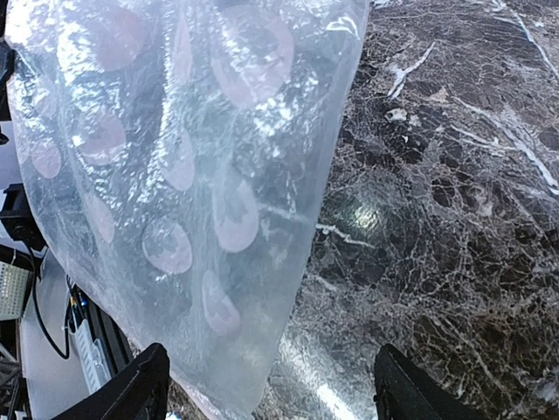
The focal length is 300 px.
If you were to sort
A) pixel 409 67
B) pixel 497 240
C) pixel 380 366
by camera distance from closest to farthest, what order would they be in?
pixel 380 366 → pixel 497 240 → pixel 409 67

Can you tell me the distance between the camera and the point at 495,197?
0.140 metres

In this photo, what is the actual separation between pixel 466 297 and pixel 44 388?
67.9cm

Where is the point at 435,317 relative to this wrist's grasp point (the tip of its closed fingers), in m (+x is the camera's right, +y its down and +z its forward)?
(0.089, 0.006, 0.046)

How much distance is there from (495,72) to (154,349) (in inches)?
10.17

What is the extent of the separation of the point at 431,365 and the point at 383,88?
0.196 metres

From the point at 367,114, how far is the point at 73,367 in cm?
49.8

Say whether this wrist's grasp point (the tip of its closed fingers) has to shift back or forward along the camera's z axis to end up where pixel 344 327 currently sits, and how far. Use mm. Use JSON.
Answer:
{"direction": "forward", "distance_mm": 74}

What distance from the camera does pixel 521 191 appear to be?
131 millimetres

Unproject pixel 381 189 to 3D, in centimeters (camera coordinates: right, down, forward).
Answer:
(7.2, -1.4, 18.6)

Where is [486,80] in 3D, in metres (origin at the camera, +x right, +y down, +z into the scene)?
(0.154, -0.093, 0.162)

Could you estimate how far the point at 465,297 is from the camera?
5.27 inches

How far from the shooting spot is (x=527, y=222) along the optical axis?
12.4 cm

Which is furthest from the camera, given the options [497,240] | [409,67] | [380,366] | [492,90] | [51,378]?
[51,378]

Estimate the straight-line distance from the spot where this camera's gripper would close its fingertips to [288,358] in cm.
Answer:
9.8

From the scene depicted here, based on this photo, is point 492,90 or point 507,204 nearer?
point 507,204

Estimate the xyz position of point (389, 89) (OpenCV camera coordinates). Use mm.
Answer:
(92, -94, 208)

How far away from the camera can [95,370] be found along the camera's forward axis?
0.301m

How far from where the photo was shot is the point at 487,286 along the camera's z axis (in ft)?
0.421

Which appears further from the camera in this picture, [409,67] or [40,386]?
[40,386]

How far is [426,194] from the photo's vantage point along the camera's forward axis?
167 millimetres

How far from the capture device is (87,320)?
1.154ft

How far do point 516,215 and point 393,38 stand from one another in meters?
0.184

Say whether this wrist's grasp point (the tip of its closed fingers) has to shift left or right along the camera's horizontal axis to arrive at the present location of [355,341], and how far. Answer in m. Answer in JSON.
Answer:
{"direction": "right", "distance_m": 0.049}

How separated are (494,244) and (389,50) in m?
0.181

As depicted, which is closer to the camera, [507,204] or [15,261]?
[507,204]

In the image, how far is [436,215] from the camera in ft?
0.522
